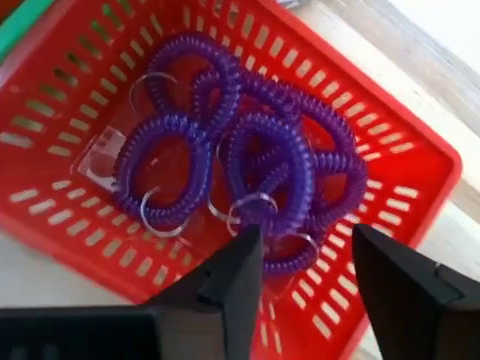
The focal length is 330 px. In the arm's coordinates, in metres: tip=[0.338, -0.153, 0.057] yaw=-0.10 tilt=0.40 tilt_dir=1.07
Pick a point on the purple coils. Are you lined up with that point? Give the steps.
Purple coils: at (256, 149)
Spot straight below the gripper: (287, 222)
Gap right in the picture ≈ -0.013 m
Gap up in the picture ≈ 0.034 m
Picture right, in the arm's axes = (cos(yaw), sin(yaw)) = (cos(-0.10), sin(-0.10)) = (0.995, -0.100)
Picture up, in the arm's axes = (-sin(yaw), cos(yaw)) = (0.100, 0.995)
Move = gap right · picture right + gap up · picture up = -0.013 · (0.995, -0.100) + 0.034 · (0.100, 0.995) = (-0.010, 0.035) m
Goal = tip + move = (0.338, -0.153) + (-0.010, 0.035) = (0.328, -0.118) m
Distance to move = √((-0.010)² + 0.035²) = 0.036 m
Lined up (within 0.02 m)? 0.036 ≥ 0.02, so no
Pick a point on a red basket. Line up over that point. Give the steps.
Red basket: at (412, 141)
Spot straight below the gripper: (287, 222)
Gap right in the picture ≈ 0.053 m
Gap up in the picture ≈ 0.036 m
Picture right, in the arm's axes = (cos(yaw), sin(yaw)) = (cos(-0.10), sin(-0.10)) = (0.995, -0.100)
Picture up, in the arm's axes = (-sin(yaw), cos(yaw)) = (0.100, 0.995)
Move = gap right · picture right + gap up · picture up = 0.053 · (0.995, -0.100) + 0.036 · (0.100, 0.995) = (0.056, 0.031) m
Goal = tip + move = (0.338, -0.153) + (0.056, 0.031) = (0.394, -0.122) m
Distance to move = √(0.056² + 0.031²) = 0.064 m
Lined up before the move (within 0.02 m)? 0.064 ≥ 0.02, so no
